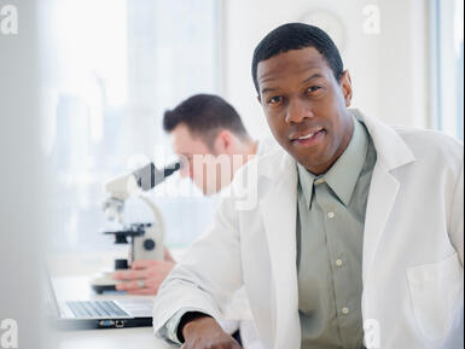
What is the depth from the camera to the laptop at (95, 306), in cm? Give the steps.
Edge pixels: (53, 302), (153, 302)
Physical size parallel to the image plane: about 20.5 cm
Size in the image = 153 - 53 = 100 px
Focal length: about 520 px
Depth = focal length * physical size / size in the image = 520 * 20.5 / 100 = 106.6 cm
